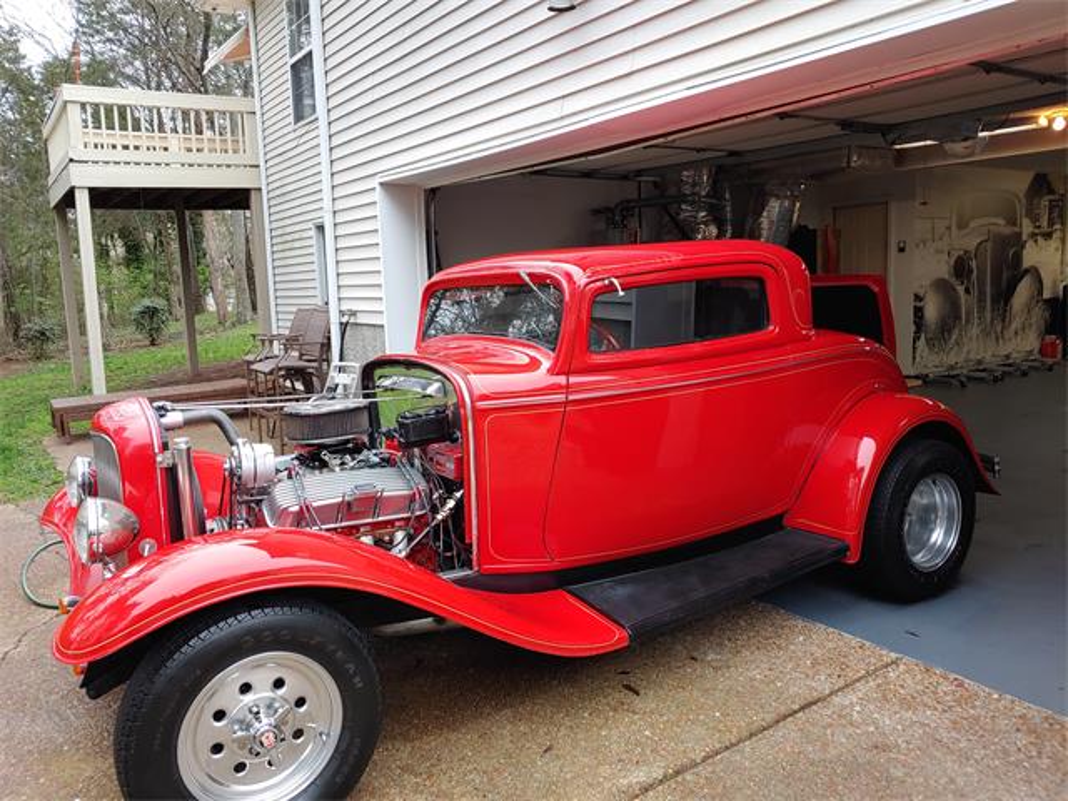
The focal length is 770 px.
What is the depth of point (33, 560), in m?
4.070
